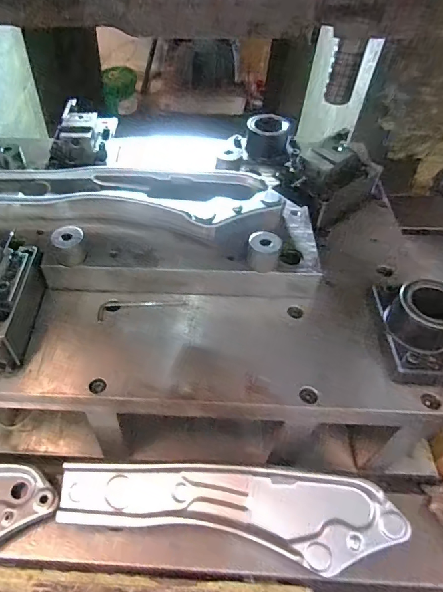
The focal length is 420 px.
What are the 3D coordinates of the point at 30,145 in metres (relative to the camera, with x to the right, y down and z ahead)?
(-0.341, -0.262, 0.701)

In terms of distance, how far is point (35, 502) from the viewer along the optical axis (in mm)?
549

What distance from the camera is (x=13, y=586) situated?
51.7 cm

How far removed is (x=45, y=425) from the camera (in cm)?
62.1

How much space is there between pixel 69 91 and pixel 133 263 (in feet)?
5.546

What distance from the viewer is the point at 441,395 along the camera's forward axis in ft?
1.635

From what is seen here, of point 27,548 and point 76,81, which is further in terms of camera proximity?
point 76,81

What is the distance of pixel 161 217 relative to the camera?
554 mm

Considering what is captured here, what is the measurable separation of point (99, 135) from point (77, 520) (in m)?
0.589

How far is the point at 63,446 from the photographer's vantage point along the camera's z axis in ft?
2.005

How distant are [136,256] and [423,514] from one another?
55.3 cm

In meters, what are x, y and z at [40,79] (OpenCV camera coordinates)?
(-0.768, -0.898, 1.676)

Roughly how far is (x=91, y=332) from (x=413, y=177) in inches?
35.94

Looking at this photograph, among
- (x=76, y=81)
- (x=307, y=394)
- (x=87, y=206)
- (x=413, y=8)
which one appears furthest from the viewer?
(x=76, y=81)

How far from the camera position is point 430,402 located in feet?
1.633

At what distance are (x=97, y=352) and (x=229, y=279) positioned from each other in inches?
7.91

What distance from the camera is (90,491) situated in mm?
533

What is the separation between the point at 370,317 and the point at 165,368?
0.887ft

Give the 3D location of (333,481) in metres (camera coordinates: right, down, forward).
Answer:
(0.138, 0.240, 0.552)

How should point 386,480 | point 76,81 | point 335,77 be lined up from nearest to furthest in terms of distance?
point 335,77 → point 386,480 → point 76,81

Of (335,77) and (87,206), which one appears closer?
(335,77)

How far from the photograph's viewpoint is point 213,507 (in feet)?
1.741
